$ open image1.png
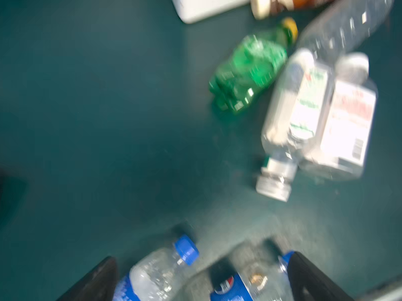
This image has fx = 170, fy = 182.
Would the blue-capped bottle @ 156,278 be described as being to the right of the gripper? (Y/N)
N.

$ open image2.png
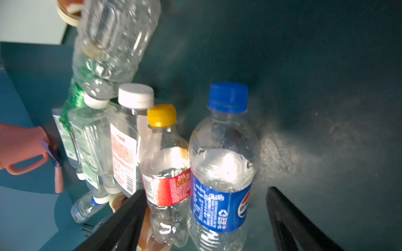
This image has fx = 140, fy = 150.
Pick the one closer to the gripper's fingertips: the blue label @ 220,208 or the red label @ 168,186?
The blue label.

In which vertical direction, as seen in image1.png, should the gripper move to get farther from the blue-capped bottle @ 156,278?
Up.

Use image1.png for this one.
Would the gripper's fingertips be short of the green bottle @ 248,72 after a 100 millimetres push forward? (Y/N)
Y.

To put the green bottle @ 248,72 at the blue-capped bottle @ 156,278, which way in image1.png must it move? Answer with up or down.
Down.

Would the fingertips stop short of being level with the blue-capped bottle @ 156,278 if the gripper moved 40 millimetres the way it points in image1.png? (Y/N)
Y.

